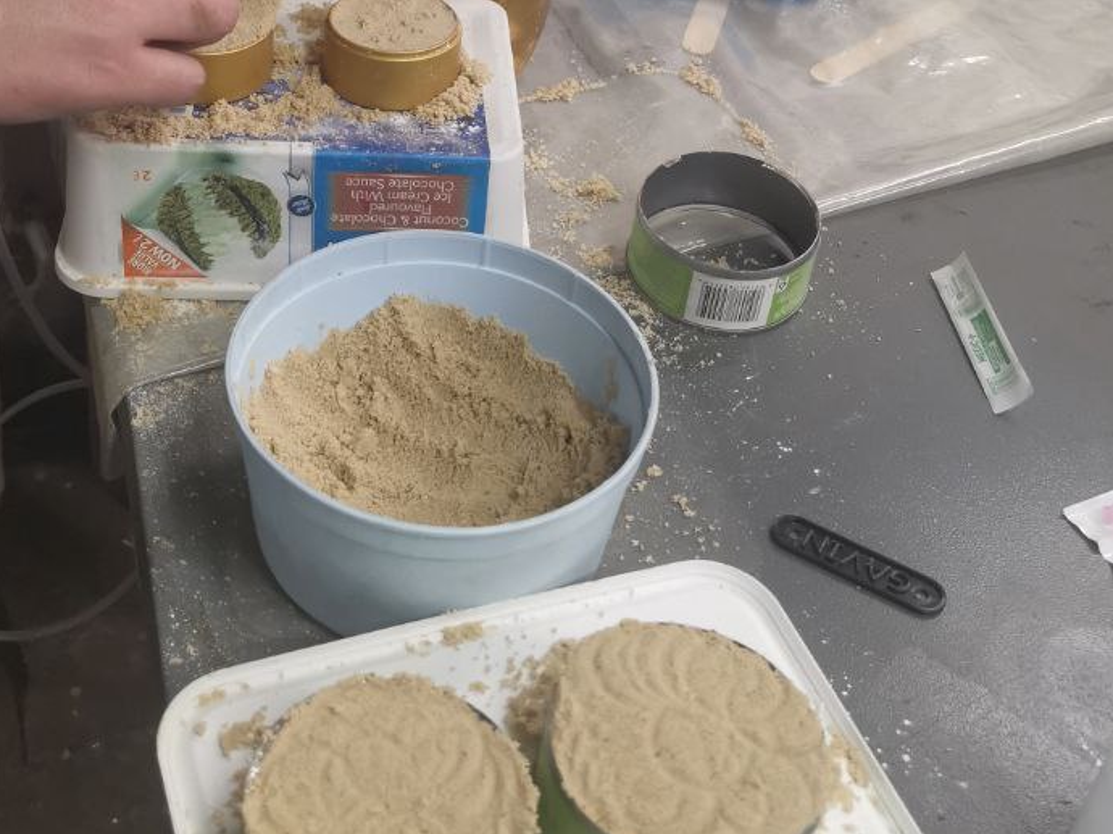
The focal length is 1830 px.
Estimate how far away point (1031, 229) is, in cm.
83.4
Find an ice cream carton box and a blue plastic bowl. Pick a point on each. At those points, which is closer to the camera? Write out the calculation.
Ice cream carton box: at (289, 170), depth ≈ 72.1 cm
Blue plastic bowl: at (399, 550), depth ≈ 60.6 cm
Compare the depths: 60.6 < 72.1
Closer to the camera: blue plastic bowl
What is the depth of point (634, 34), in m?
0.94
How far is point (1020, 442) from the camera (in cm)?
72.7
